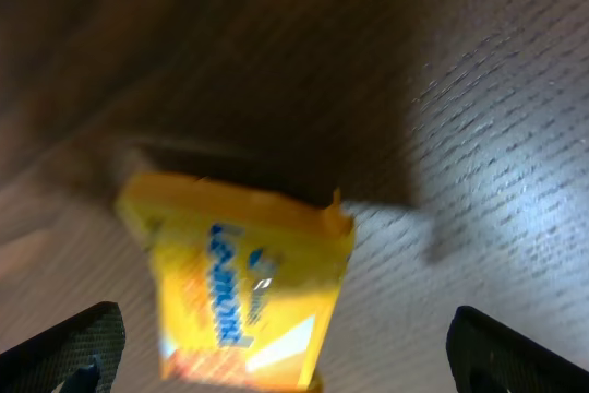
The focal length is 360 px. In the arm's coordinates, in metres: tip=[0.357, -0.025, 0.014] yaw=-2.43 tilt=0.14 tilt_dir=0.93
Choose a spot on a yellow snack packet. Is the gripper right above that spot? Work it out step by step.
Yellow snack packet: pixel (250, 249)
Where the gripper would land: (279, 322)
Gap right in the picture ≈ -0.007 m
Gap up in the picture ≈ 0.023 m
Picture right, in the arm's axes = (cos(yaw), sin(yaw)) = (cos(-2.43), sin(-2.43)) = (-0.757, -0.653)
Picture up, in the arm's axes = (-sin(yaw), cos(yaw)) = (0.653, -0.757)
Move = gap right × picture right + gap up × picture up = -0.007 × (-0.757, -0.653) + 0.023 × (0.653, -0.757) = (0.020, -0.013) m
New position = tip + move = (0.357, -0.025) + (0.020, -0.013) = (0.377, -0.038) m
Distance to move = √(0.020² + (-0.013)²) = 0.024 m
Lined up (within 0.02 m)? 0.024 ≥ 0.02, so no
